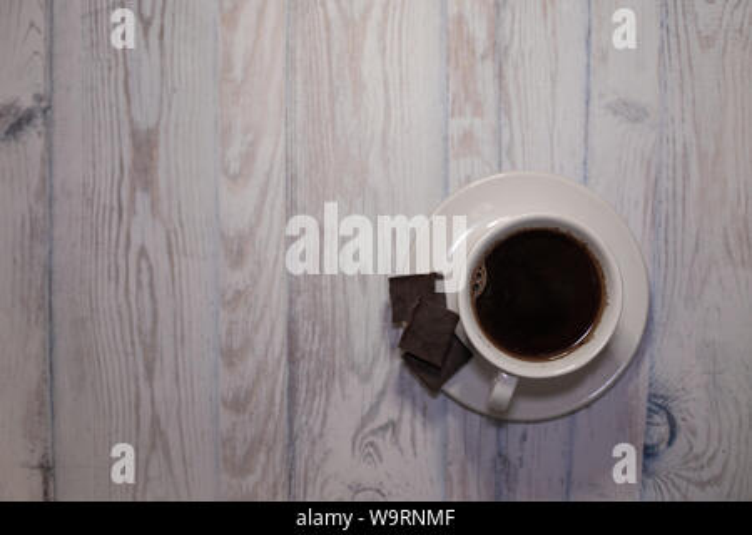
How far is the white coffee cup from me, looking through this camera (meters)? That's 0.340 metres.
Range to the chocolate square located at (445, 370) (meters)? 0.368 metres from the camera.
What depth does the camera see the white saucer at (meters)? Estimated at 0.367 metres.
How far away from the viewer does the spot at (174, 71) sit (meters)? Maybe 0.386 metres.
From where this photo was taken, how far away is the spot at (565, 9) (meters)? Roughly 0.382 metres from the viewpoint.
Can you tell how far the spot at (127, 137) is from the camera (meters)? 0.390 metres or so.
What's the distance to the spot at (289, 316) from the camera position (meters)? 0.389 metres.
